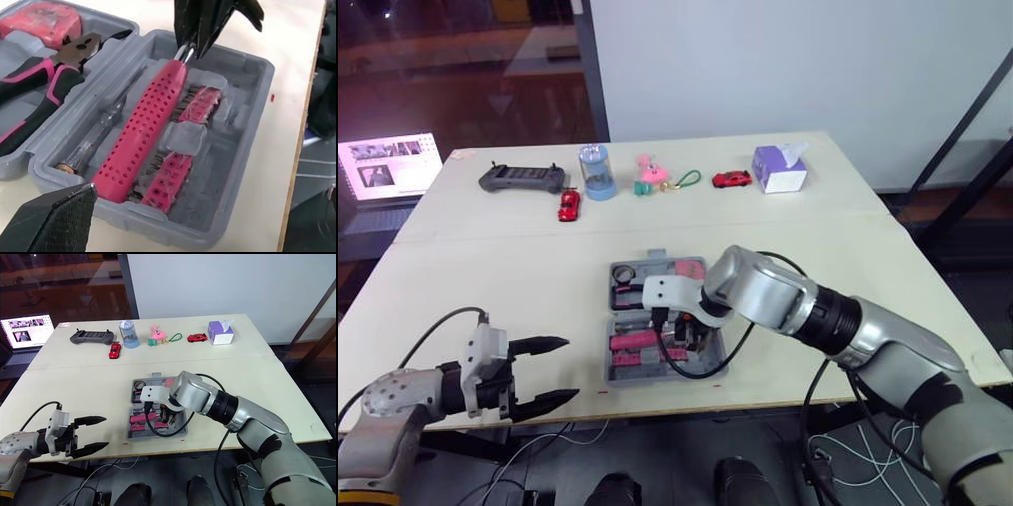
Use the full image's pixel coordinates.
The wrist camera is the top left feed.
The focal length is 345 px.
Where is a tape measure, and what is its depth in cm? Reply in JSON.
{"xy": [37, 25], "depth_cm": 30.3}
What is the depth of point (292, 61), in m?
0.37
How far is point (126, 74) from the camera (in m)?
0.28
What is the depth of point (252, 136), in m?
0.25
